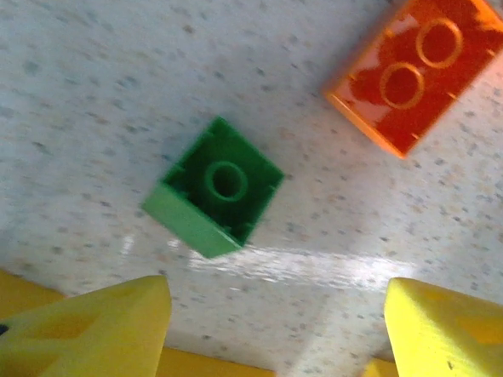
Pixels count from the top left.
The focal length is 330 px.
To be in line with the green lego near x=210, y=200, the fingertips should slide 22 mm left.
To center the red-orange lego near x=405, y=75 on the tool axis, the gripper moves 38 mm right and 54 mm up.
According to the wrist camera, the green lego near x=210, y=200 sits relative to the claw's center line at 16 mm up.
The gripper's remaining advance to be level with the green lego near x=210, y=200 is 24 mm.
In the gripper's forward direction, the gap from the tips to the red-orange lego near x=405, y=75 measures 35 mm.
